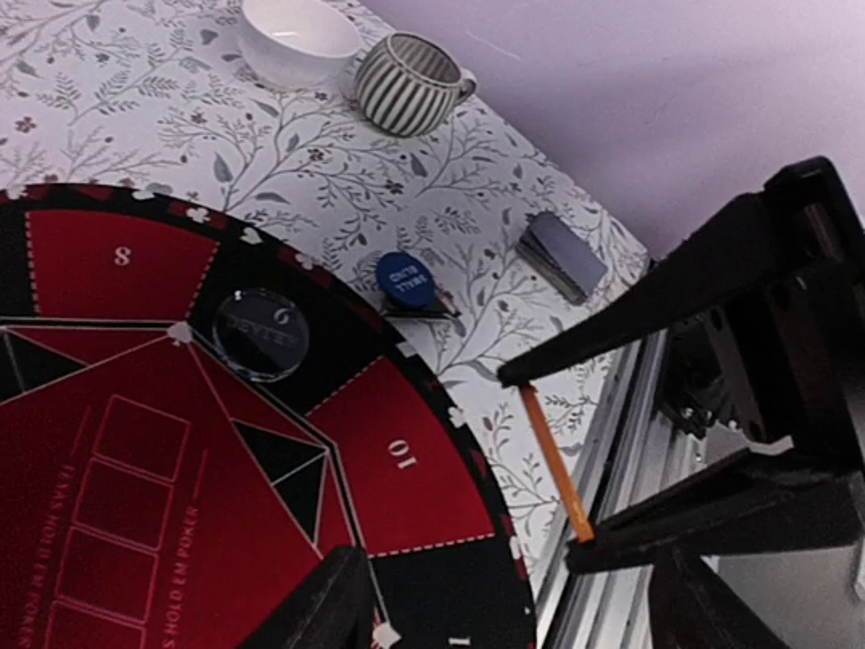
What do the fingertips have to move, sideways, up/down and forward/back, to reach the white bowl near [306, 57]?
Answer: Left: 16.9 centimetres; up: 9.2 centimetres; forward: 38.3 centimetres
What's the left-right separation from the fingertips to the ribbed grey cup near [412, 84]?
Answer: Left: 8.9 centimetres
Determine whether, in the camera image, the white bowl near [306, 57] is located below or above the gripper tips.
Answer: Above
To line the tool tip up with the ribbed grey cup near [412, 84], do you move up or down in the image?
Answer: Up
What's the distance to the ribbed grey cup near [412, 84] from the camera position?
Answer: 45.9 centimetres
